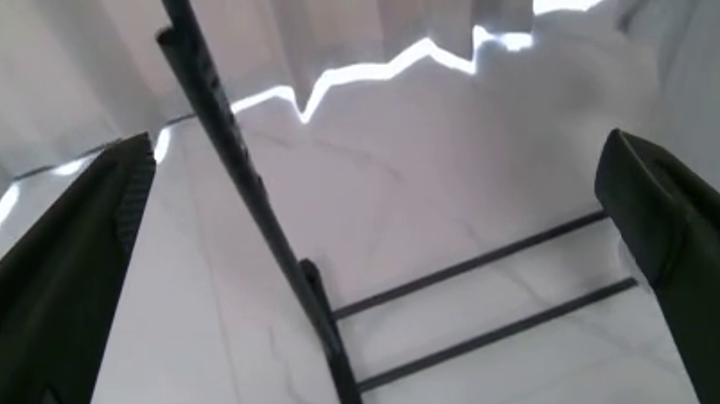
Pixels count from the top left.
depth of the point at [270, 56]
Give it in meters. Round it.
That's 1.3 metres.
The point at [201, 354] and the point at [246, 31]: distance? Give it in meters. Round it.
About 0.7 metres, straight-line.
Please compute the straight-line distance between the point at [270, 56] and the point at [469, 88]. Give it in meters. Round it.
I'd say 0.5 metres.
